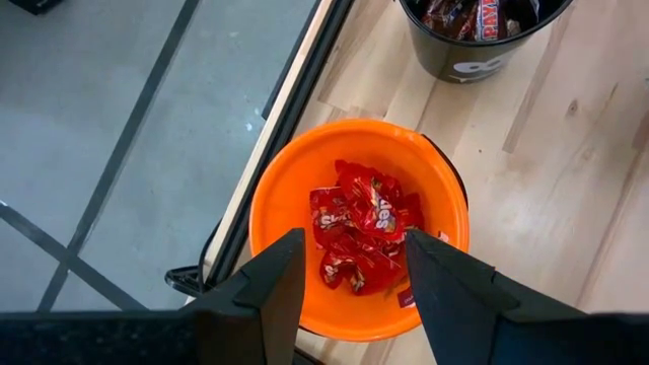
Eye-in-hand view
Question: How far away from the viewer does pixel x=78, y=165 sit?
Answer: From the lens, pixel x=78, y=165 is about 1574 mm away.

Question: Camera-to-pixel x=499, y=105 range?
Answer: The camera is separated from pixel x=499, y=105 by 360 mm.

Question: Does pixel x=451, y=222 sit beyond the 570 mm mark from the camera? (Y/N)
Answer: N

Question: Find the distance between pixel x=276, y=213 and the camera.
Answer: The photo places pixel x=276, y=213 at a depth of 286 mm.

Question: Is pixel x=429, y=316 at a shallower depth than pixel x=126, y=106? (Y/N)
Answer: Y

